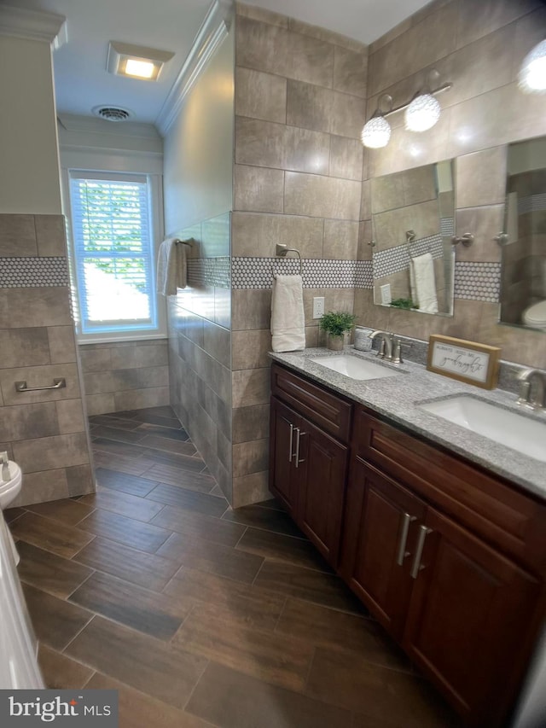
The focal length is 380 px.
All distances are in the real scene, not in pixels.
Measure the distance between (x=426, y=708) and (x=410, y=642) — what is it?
22 cm

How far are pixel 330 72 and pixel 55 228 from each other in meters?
1.68

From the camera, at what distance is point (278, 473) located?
215 centimetres

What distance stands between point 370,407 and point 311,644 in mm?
974

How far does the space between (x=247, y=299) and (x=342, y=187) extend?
84 centimetres

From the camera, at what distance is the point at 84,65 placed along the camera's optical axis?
7.41 feet

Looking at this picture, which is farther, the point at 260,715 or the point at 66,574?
the point at 66,574

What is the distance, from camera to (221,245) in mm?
2049

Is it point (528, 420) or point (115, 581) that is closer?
point (528, 420)

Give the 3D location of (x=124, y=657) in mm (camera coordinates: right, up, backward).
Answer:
(-558, -1100, -1418)

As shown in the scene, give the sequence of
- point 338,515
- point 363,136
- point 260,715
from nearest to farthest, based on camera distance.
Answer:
point 260,715 < point 338,515 < point 363,136

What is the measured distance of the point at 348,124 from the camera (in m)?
2.07

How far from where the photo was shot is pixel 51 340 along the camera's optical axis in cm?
217

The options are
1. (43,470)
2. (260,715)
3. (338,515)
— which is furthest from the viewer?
(43,470)

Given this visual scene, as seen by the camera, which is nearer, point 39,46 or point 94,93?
point 39,46

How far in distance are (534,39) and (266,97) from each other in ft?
3.56

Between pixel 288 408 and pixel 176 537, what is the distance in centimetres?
93

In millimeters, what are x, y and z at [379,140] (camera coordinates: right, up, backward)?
(533, 1122, -1899)

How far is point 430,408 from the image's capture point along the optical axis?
4.73 feet

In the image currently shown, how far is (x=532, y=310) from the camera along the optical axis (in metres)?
1.39

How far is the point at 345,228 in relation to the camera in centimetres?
219

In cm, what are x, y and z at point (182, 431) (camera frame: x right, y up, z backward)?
(-79, -59, -329)

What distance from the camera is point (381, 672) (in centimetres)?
139
